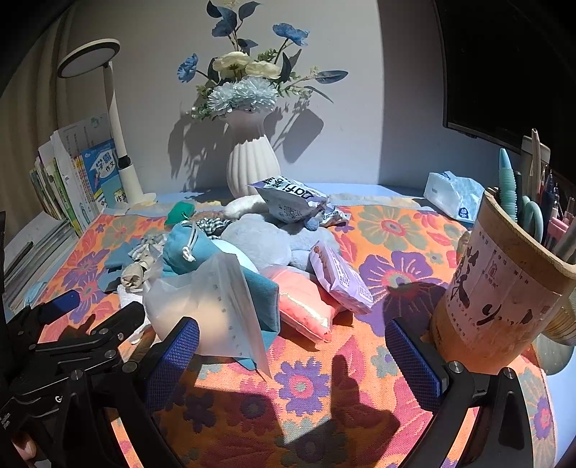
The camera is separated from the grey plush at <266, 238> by 8.1 in.
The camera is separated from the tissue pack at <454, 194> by 10.7 in.
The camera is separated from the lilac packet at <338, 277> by 5.9 in.
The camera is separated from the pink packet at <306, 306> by 6.2 in.
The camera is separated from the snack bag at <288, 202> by 8.5 in.
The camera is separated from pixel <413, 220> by 11.5 in.
